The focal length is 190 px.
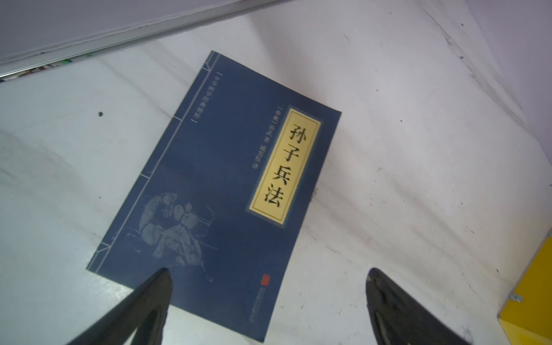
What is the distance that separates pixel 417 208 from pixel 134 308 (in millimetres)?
268

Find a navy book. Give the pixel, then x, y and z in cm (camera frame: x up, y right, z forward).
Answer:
(220, 184), at (-1.1, -4.1, 15.6)

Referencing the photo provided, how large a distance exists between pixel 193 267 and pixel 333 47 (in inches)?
9.88

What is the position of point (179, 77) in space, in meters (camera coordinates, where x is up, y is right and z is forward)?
(0.076, -0.081, 0.171)

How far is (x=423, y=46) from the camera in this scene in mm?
267

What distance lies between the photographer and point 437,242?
0.23 metres

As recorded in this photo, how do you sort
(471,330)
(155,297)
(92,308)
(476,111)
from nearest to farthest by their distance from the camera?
(155,297)
(92,308)
(471,330)
(476,111)

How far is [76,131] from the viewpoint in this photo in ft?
0.47

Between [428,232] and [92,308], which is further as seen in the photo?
[428,232]

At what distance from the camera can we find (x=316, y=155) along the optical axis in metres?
0.17

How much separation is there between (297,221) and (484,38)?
424mm

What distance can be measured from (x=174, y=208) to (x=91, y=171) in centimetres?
6.6

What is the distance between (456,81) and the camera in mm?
276

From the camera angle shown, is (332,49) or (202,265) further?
(332,49)

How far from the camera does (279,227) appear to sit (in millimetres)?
158

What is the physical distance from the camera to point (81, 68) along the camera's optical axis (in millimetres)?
152

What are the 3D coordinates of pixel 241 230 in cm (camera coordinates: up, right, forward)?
(-4.5, -2.3, 15.3)

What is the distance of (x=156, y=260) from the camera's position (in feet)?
0.46
